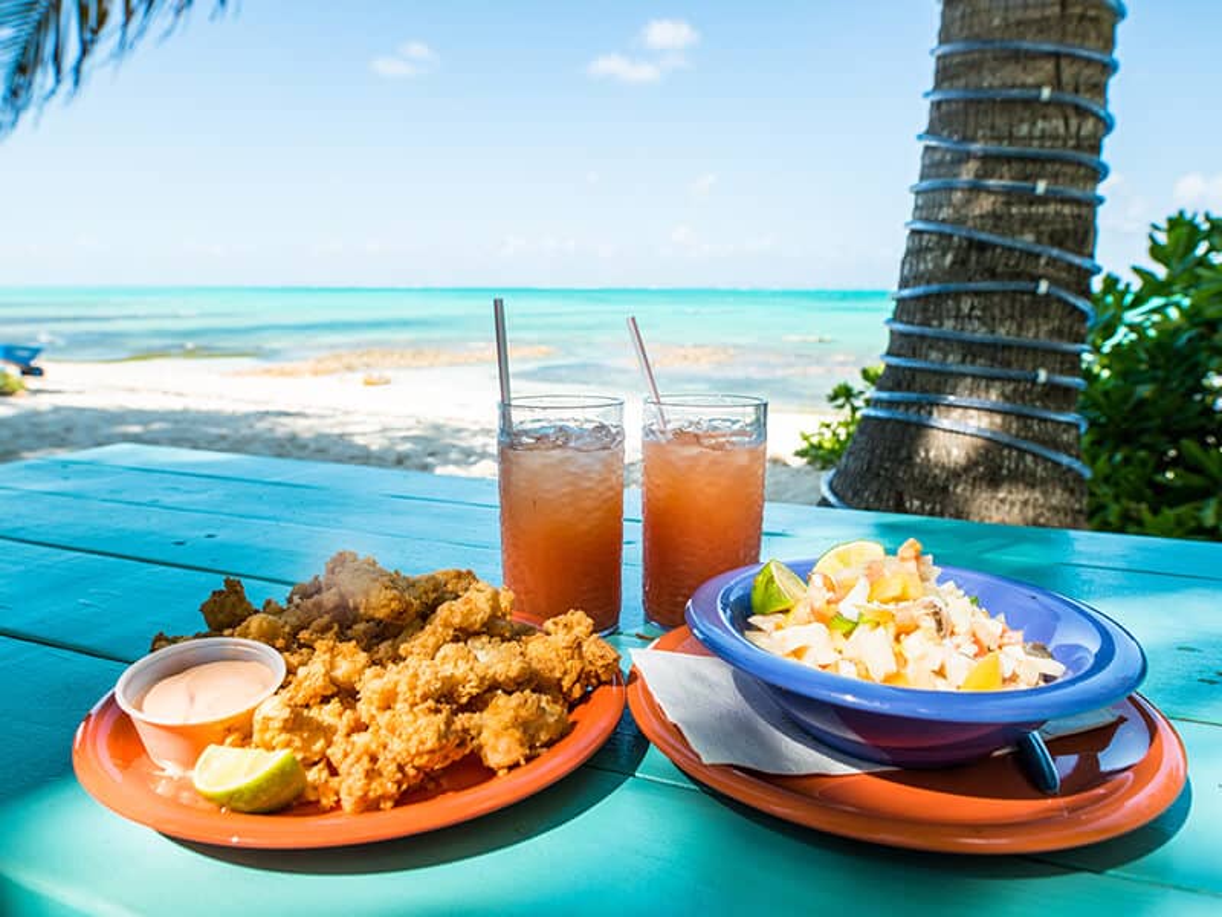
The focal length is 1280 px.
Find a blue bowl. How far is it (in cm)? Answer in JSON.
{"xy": [929, 712], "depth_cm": 54.7}
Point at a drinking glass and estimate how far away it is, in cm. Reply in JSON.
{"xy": [564, 505], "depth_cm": 79.3}
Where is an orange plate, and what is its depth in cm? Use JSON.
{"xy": [958, 797], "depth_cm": 57.9}
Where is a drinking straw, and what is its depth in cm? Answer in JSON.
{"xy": [501, 352], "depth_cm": 77.5}
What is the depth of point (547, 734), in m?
0.61
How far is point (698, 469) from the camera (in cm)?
79.7
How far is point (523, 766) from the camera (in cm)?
59.4
